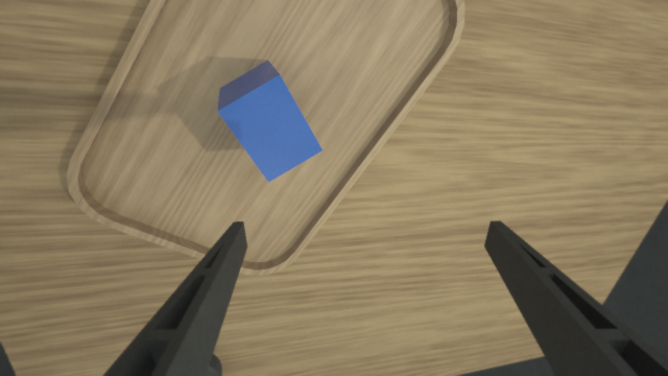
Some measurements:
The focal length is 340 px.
**Question:** Is the tray near <191, 158> on the gripper's right or left side?
**Answer:** I'm going with left.

**Question:** Give the horizontal offset in the image from the fingertips to the surface at <128, 24>.
**Answer:** 14.2 cm left, roughly.

**Question:** tool tip to the block near <267, 121>, distance please
**Answer:** Estimated at 11.2 cm.

**Question:** Is the surface at <126, 332> to the gripper's left or to its right?
**Answer:** Left for the surface at <126, 332>.

